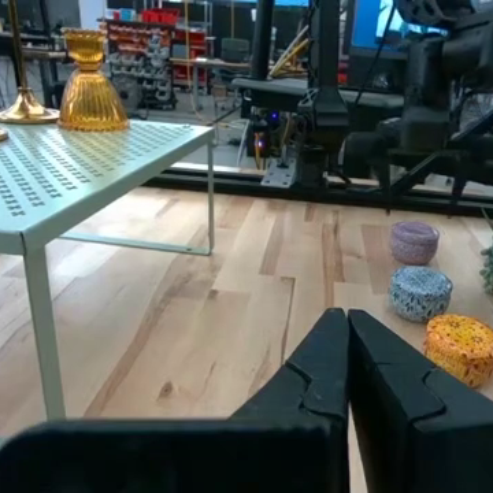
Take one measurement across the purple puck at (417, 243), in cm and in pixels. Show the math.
Physical size ≈ 5.7 cm
Endpoints: (392, 243), (437, 243)
Size in pixels = 437 - 392 = 45 px
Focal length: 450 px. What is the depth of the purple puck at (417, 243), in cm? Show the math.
Depth = focal length · physical size / size in pixels = 450 · 5.7 / 45 = 57.0 cm
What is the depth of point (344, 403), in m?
0.06
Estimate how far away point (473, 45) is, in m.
0.45
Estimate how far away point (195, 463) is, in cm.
3.6
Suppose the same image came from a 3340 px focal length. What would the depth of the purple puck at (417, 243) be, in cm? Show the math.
Depth = focal length · physical size / size in pixels = 3340 · 5.7 / 45 = 423.1 cm
